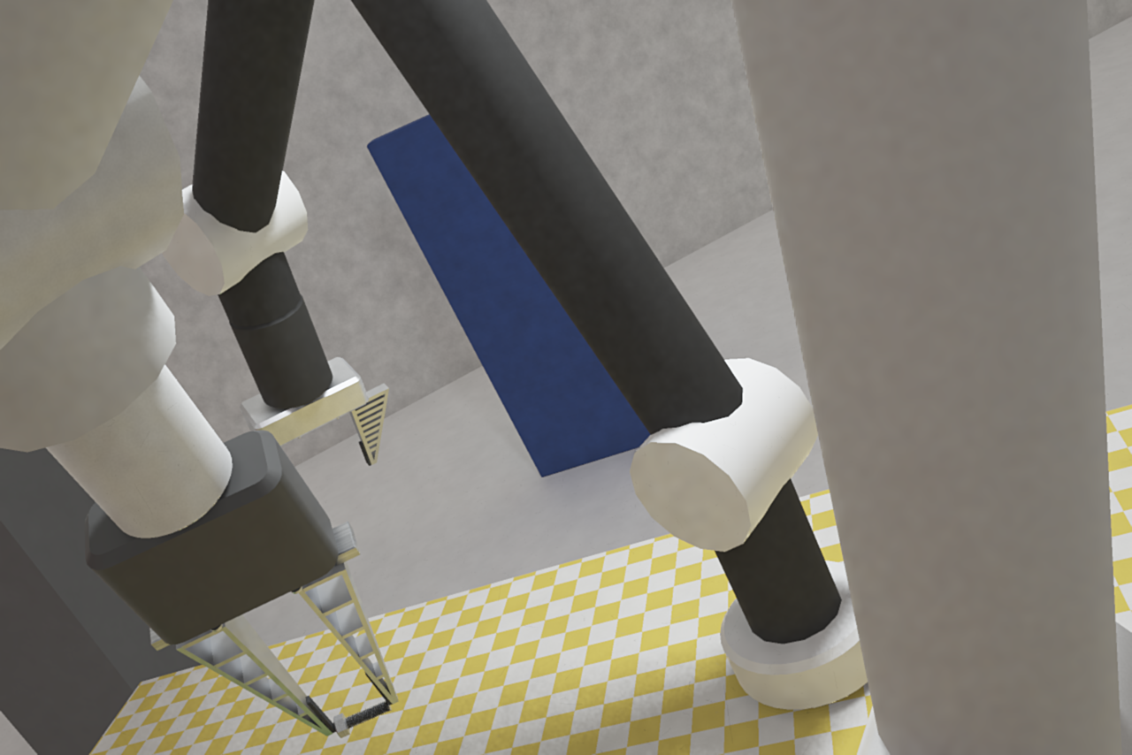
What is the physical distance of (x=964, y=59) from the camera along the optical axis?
7.50 inches

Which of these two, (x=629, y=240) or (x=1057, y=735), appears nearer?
(x=1057, y=735)

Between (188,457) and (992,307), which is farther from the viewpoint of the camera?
(188,457)

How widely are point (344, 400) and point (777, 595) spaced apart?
403mm

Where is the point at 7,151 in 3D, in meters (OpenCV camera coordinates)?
(-0.134, -0.054, 0.251)

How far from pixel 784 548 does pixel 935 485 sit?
1.139ft

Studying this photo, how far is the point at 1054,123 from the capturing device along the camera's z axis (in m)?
0.200

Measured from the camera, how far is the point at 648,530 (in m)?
2.163

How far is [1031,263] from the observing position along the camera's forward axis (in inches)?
8.33

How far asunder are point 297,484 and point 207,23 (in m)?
0.337

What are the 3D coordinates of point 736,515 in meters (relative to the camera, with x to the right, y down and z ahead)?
(0.088, 0.072, 0.544)

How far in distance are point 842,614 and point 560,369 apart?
1.841 m

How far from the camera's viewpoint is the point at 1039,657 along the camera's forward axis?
0.852 feet

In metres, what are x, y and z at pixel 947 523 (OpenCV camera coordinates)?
(0.088, 0.034, 0.243)

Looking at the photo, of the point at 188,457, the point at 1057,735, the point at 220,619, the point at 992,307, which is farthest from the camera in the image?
the point at 220,619

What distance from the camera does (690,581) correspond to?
29.73 inches

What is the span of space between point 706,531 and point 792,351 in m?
2.085

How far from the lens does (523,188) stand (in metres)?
0.522

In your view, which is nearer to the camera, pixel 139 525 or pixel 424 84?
pixel 139 525

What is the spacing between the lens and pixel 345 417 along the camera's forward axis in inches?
134.33

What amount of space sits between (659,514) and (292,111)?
0.343 metres

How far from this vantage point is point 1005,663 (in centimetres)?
26.1

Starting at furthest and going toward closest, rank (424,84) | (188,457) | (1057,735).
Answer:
(424,84), (188,457), (1057,735)
